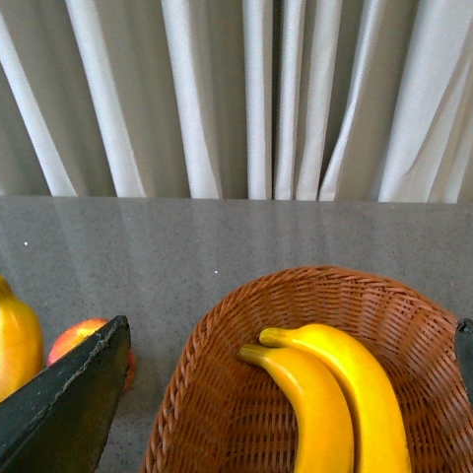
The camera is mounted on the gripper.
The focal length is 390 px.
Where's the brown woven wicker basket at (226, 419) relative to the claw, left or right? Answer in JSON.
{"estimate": "left"}
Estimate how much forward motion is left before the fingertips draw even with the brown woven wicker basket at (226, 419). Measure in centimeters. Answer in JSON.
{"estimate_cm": 12.2}
